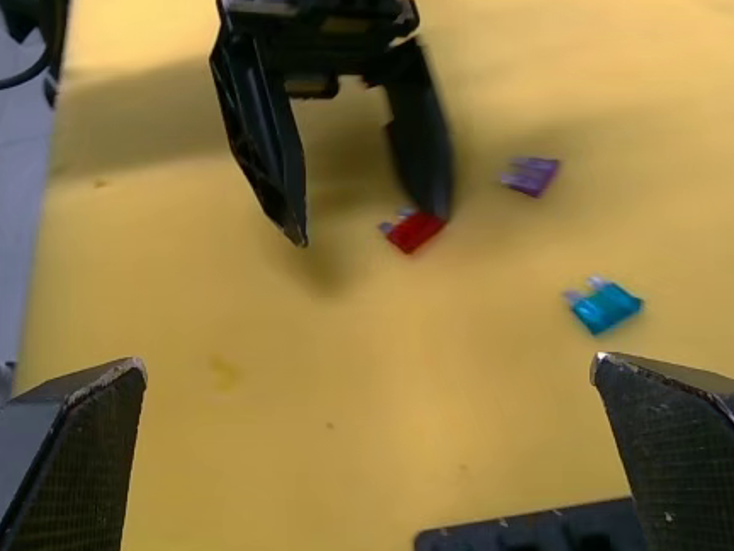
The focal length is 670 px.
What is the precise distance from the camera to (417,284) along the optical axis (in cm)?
22.6

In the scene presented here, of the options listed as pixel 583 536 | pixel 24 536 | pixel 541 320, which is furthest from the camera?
pixel 541 320

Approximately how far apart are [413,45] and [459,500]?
17.4cm

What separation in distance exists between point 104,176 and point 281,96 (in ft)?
0.325

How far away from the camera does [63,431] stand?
69mm

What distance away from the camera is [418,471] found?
0.184 meters

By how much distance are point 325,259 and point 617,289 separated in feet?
0.315

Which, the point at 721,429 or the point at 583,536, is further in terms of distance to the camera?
the point at 583,536

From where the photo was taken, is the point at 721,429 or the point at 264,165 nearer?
the point at 721,429

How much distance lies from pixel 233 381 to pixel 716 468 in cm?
15.7

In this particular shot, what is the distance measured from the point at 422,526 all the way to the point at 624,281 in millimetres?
103

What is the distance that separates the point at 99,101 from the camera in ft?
1.054

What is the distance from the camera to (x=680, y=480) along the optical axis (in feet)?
0.274

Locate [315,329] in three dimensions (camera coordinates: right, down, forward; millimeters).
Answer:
(-17, 18, 219)

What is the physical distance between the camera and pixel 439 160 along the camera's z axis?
0.250 m

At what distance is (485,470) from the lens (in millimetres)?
183

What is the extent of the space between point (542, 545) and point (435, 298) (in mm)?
91

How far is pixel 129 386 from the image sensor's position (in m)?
0.095

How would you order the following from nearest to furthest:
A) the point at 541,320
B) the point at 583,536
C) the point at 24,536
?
the point at 24,536 < the point at 583,536 < the point at 541,320

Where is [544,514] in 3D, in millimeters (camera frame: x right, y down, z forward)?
(41, 56, 155)

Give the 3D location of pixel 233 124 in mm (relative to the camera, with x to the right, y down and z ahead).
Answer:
(-47, -53, 236)

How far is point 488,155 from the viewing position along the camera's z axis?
26.0 cm

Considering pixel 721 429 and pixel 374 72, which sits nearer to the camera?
pixel 721 429
